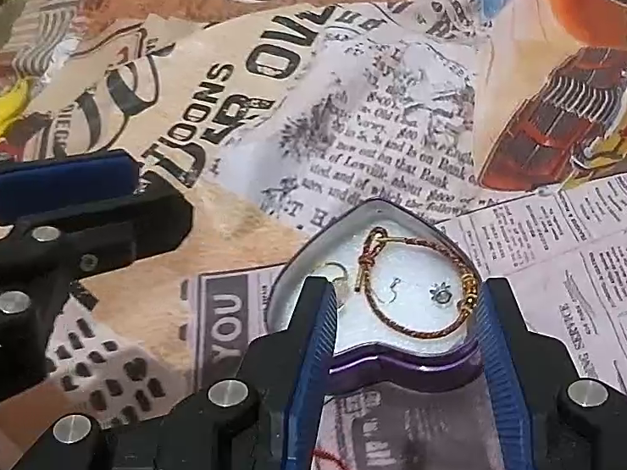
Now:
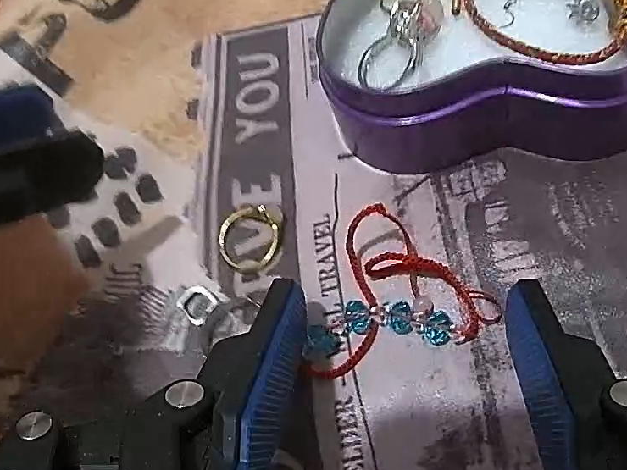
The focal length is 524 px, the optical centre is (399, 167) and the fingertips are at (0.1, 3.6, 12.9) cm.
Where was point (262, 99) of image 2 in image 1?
[229, 331]
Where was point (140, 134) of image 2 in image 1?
[147, 348]
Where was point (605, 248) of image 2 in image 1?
[435, 452]
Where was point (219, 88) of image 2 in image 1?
[201, 318]
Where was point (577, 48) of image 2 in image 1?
[431, 326]
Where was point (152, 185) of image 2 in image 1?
[158, 386]
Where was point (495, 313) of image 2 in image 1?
out of view
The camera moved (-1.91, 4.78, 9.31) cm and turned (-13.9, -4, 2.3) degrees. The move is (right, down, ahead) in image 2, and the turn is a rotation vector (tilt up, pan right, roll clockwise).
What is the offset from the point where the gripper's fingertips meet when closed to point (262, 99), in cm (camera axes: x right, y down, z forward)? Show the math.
In image 1: (229, 331)
Lens distortion: too large to triangulate
Depth by eye ~ 17.5 cm
Right of the camera = (x - centre x) * depth / focal length = (262 - 399) * 17.5 / 524 = -4.6 cm
Down from the camera = (y - centre y) * depth / focal length = (99 - 167) * 17.5 / 524 = -2.3 cm
From the fingertips = (right, down, depth) - fingertips = (-4.6, -2.3, 17.5) - (0.1, 3.6, 12.9) = (-4.7, -5.9, 4.6) cm
Is that point where the fingertips would close? no
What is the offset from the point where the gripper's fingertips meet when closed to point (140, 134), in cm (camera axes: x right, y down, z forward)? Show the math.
In image 1: (147, 348)
Lens distortion: too large to triangulate
Depth by eye ~ 16.1 cm
Right of the camera ~ -8.7 cm
Down from the camera ~ -1.1 cm
From the fingertips = (right, down, depth) - fingertips = (-8.7, -1.1, 16.1) - (0.1, 3.6, 12.9) = (-8.8, -4.7, 3.2) cm
Is that point where the fingertips would close? no
